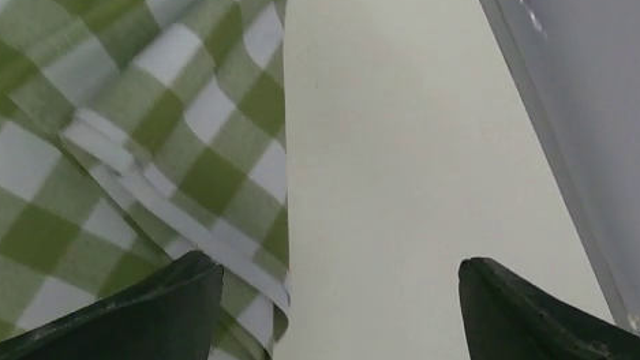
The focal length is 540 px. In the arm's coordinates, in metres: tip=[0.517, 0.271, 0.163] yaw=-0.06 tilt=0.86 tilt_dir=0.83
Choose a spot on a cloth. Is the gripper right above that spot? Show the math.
Cloth: pixel (100, 10)
Where the gripper would land: (182, 185)
Gap right in the image: about -0.032 m
Gap up in the image: about 0.076 m
Image right, in the arm's axes = (cos(yaw), sin(yaw)) = (cos(-0.06), sin(-0.06)) = (0.998, -0.060)
Image up, in the arm's axes = (-sin(yaw), cos(yaw)) = (0.060, 0.998)
Move = gap right * image right + gap up * image up = -0.032 * (0.998, -0.060) + 0.076 * (0.060, 0.998) = (-0.027, 0.078) m
Goal = tip + move = (0.517, 0.271) + (-0.027, 0.078) = (0.490, 0.349) m
Length of the move = sqrt((-0.027)^2 + 0.078^2) = 0.083 m
Lined up (within 0.02 m)? 0.083 >= 0.02, so no
